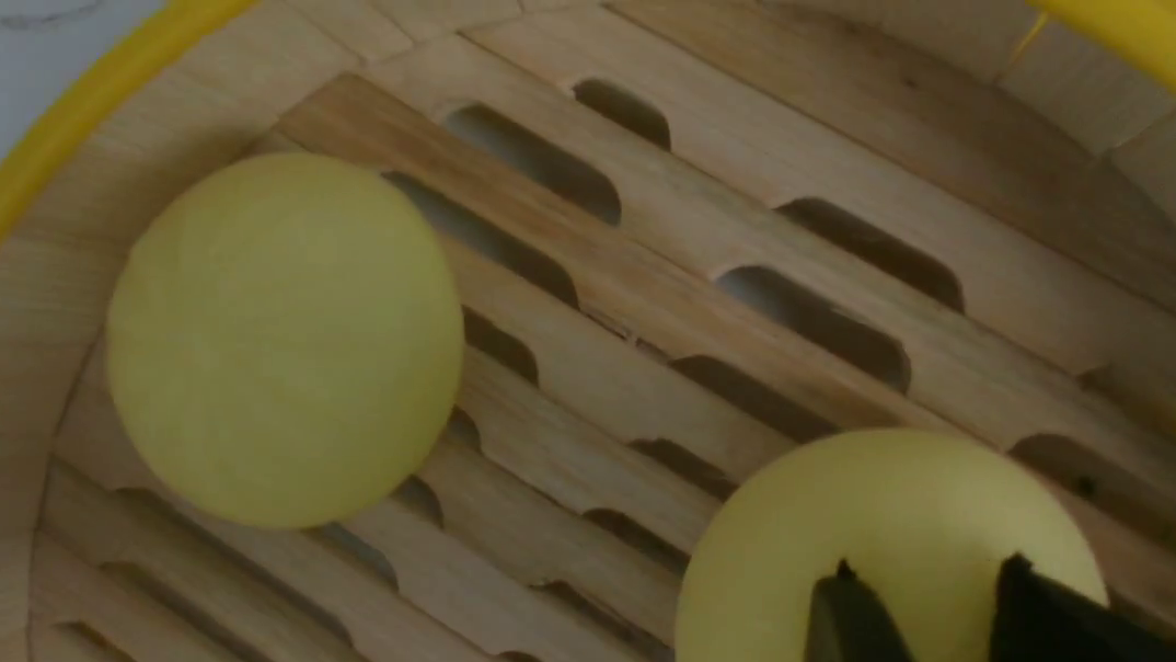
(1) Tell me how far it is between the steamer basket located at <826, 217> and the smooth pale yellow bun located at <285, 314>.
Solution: 8.1 cm
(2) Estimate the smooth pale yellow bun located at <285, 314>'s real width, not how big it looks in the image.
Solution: 5.4 cm
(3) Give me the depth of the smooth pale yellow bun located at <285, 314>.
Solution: 13.5 cm
